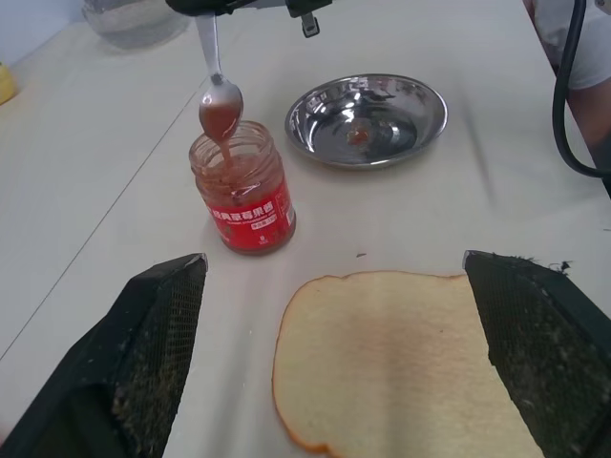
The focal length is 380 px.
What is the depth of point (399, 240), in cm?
27.4
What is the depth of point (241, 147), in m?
0.238
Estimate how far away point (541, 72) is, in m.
0.373
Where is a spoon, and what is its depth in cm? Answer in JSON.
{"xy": [221, 105], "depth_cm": 21.1}
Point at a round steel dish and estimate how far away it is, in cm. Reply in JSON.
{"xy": [359, 121], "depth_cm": 35.9}
